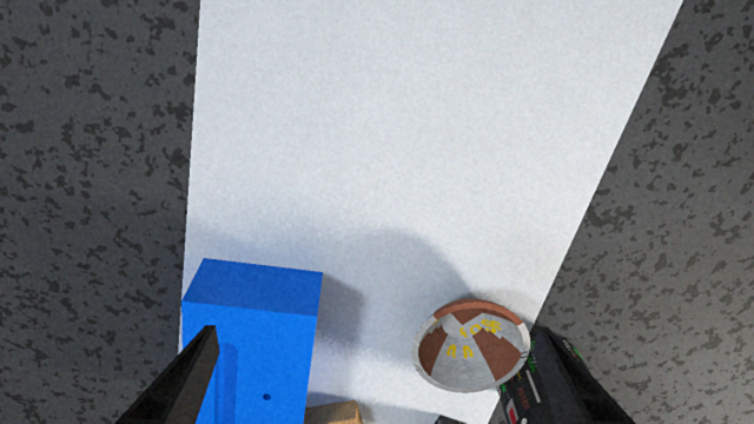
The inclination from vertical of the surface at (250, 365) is 90 degrees.
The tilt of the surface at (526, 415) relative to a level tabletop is 90 degrees.
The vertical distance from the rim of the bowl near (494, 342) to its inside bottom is 32 millimetres.
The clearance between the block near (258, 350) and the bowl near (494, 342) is 70 millimetres.
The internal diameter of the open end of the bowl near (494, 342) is 76 millimetres.
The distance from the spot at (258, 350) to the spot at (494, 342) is 178 millimetres.
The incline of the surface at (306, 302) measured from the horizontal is 90 degrees.
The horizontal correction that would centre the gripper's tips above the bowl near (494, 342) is 169 millimetres.
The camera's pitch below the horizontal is 63 degrees.
